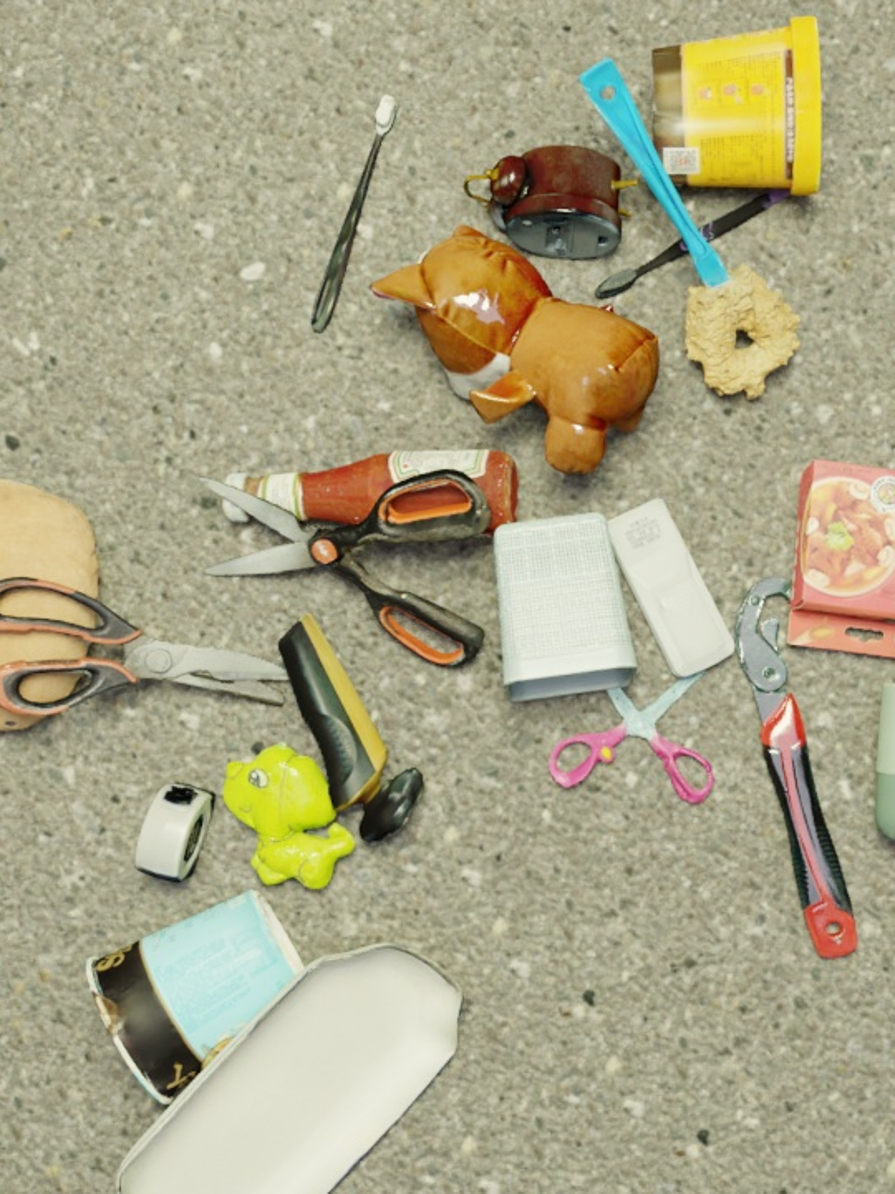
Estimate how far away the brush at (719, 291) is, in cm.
104.9
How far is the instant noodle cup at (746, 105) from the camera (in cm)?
106.6
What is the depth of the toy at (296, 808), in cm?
106.7
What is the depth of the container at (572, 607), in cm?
104.8
